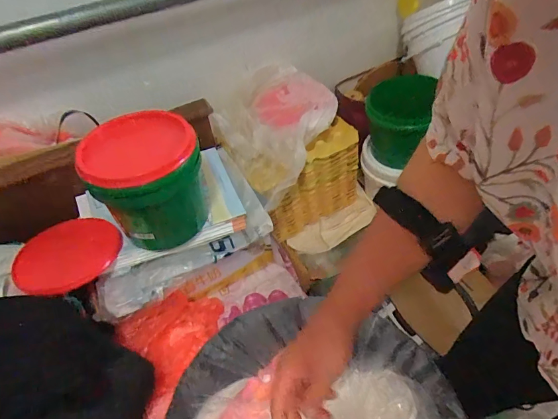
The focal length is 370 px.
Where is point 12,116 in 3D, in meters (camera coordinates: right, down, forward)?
(-0.548, -0.192, 0.764)

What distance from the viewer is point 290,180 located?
0.80 meters

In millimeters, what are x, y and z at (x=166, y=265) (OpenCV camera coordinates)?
(-211, 105, 694)

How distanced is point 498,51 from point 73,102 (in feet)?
2.92

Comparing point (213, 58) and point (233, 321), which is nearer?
point (233, 321)

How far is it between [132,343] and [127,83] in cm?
60.6

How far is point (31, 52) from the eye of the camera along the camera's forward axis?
70.0 cm

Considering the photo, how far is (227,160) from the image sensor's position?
86.9 centimetres

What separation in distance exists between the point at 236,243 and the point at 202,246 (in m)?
0.07

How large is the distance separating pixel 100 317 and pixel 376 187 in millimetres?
759

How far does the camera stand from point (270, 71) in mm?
994

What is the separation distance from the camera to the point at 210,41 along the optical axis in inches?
36.93

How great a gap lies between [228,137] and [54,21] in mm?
392

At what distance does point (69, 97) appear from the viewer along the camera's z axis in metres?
0.84

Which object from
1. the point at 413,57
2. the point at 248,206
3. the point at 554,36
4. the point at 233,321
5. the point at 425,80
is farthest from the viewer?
the point at 413,57

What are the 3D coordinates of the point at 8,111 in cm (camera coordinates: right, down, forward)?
(-55.4, -20.2, 75.9)

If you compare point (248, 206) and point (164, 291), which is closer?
point (164, 291)

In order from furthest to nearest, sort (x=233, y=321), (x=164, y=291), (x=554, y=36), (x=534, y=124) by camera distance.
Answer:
(x=164, y=291) → (x=233, y=321) → (x=534, y=124) → (x=554, y=36)

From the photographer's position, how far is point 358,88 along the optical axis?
1224mm

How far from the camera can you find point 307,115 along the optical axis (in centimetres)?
86.5

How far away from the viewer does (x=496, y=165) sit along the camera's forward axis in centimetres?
28.2

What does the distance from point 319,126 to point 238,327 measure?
1.649ft

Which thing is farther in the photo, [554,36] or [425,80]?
[425,80]
